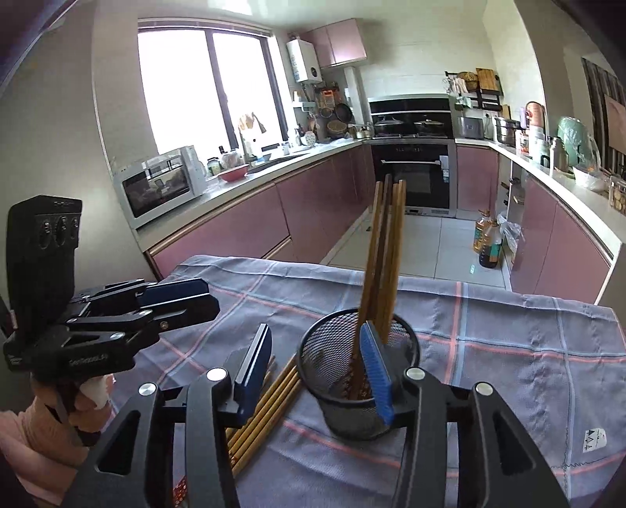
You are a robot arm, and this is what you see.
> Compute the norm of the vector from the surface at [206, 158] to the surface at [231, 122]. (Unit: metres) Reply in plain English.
The distance of the surface at [206, 158] from the surface at [231, 122] is about 0.405 metres.
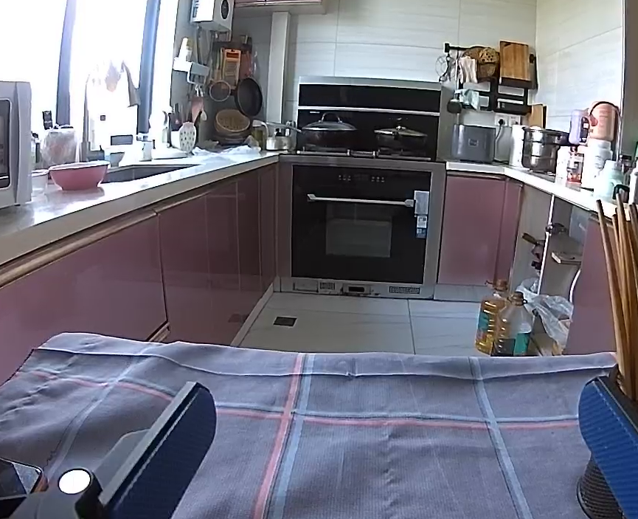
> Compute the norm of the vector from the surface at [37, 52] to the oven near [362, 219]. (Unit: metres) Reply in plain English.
The distance of the surface at [37, 52] from the oven near [362, 219] is about 1.840 metres.
